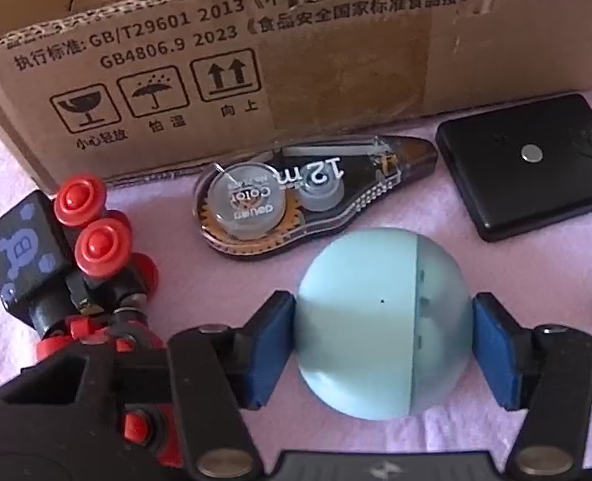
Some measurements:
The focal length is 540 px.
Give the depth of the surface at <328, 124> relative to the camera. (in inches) 7.5 in
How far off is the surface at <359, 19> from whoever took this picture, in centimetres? 15.1 cm
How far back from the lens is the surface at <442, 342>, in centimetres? 13.2 cm
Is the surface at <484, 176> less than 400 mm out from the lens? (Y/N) Y
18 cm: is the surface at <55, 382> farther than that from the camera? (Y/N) N
